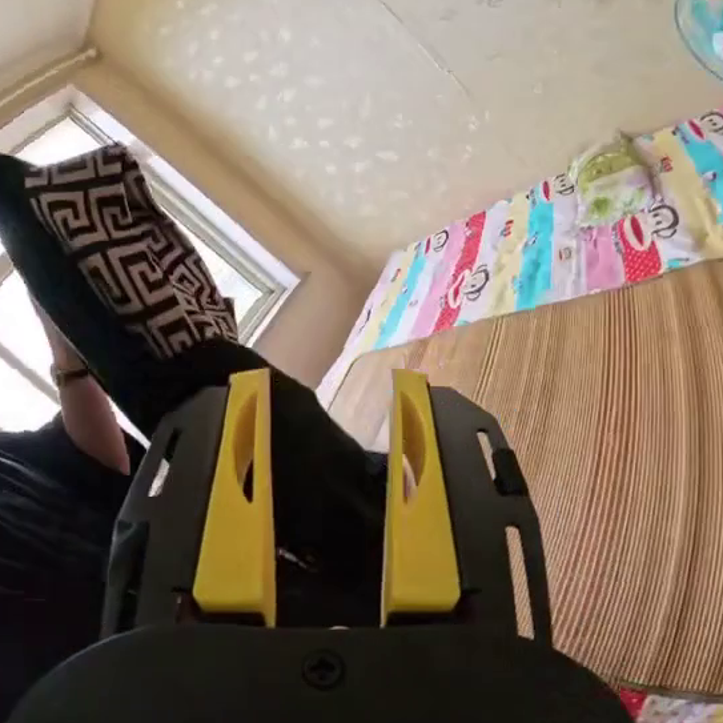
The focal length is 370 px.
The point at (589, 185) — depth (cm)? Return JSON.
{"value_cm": 97}
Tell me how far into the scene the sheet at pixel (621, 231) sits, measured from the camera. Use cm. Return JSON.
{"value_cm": 81}
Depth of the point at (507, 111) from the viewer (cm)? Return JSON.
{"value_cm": 111}
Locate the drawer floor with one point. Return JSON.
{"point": null}
